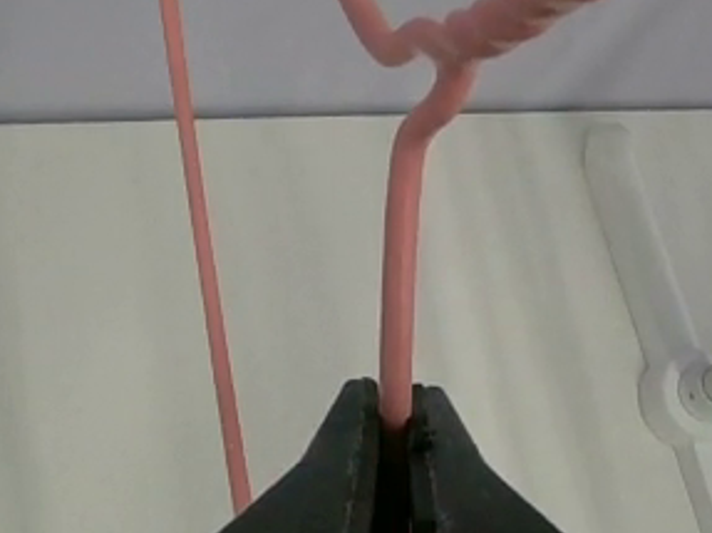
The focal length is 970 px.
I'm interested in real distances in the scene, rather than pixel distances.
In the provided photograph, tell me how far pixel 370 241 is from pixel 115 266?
15.0cm

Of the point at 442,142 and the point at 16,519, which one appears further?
the point at 442,142

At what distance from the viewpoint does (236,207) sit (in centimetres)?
57.3

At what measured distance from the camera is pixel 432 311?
0.582m

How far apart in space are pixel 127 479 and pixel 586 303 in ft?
0.982

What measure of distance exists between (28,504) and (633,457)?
34.5 centimetres

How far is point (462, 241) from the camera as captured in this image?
605 mm

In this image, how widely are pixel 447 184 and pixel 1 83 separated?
0.268 m

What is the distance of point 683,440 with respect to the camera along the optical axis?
0.578 m

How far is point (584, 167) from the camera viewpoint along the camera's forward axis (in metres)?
0.652

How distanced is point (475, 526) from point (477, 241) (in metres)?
0.530

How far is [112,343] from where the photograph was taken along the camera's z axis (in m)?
0.524

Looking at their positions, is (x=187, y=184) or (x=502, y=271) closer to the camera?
(x=187, y=184)

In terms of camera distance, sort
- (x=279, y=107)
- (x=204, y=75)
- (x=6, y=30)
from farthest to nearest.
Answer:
(x=279, y=107)
(x=204, y=75)
(x=6, y=30)

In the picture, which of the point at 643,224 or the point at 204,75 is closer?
the point at 204,75

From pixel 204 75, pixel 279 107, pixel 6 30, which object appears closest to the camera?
pixel 6 30

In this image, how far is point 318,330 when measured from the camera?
55.8 centimetres

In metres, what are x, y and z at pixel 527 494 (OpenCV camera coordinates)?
(0.017, 0.023, 0.094)

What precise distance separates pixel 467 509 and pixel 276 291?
474 mm

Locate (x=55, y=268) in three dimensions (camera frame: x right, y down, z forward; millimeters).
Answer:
(-160, 1, 530)

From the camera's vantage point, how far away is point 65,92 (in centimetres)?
54.0

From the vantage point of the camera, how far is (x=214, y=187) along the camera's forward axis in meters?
0.574

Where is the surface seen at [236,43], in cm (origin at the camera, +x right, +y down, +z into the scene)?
(-6.3, -11.9, 52.3)
